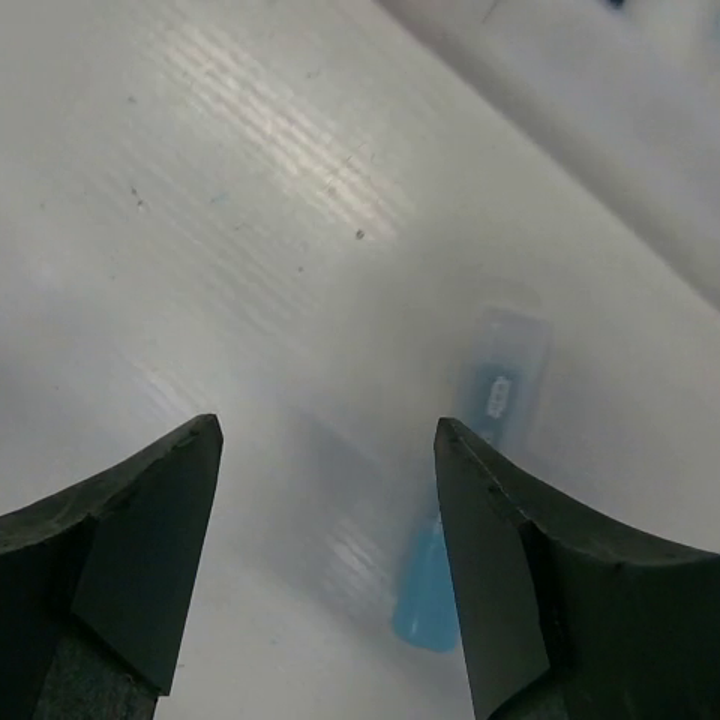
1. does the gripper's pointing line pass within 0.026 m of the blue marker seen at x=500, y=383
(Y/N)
N
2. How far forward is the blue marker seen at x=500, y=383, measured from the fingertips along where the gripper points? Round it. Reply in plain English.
Counting only the direction the gripper points, the blue marker seen at x=500, y=383 is ahead of the jaw tips by 3 cm.
